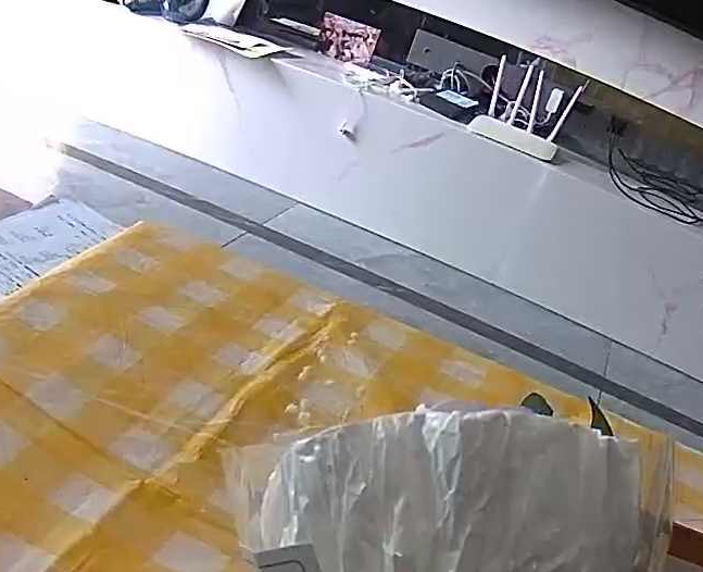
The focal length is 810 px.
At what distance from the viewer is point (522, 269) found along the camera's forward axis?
1771 mm

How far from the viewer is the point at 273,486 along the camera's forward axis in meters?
0.123

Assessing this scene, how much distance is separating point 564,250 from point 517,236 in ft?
0.349

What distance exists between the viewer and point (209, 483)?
41.8 centimetres

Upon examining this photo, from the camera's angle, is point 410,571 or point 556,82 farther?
point 556,82

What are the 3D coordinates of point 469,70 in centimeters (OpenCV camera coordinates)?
(27.4, -52.7, 191.6)

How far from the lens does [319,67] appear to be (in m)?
1.843

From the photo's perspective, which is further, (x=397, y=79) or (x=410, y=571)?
(x=397, y=79)

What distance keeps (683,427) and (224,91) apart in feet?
4.177

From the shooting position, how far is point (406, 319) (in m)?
1.549

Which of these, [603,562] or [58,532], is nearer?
[603,562]

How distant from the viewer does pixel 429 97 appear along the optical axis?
5.996 feet

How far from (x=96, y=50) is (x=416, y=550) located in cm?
208.2

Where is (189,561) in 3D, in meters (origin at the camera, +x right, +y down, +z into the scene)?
(-0.079, 0.128, 0.365)

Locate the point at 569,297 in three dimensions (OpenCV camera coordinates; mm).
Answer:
(478, 21, 1750)

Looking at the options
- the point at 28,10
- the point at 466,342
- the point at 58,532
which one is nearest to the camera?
the point at 58,532

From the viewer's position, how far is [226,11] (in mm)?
1993

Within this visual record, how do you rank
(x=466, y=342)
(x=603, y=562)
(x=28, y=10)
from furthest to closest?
(x=28, y=10), (x=466, y=342), (x=603, y=562)

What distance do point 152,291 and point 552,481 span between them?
494mm

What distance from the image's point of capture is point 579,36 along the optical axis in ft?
5.914

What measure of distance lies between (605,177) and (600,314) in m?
0.306

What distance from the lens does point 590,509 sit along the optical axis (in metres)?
0.115

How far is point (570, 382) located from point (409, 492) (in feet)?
4.811
